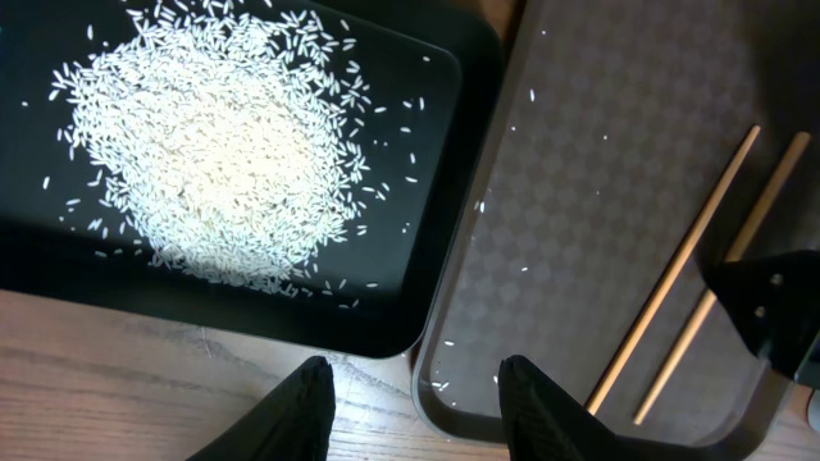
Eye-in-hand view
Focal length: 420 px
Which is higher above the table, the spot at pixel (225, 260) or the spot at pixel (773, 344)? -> The spot at pixel (773, 344).
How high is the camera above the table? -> 0.25 m.
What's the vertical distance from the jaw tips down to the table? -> 0.16 m.
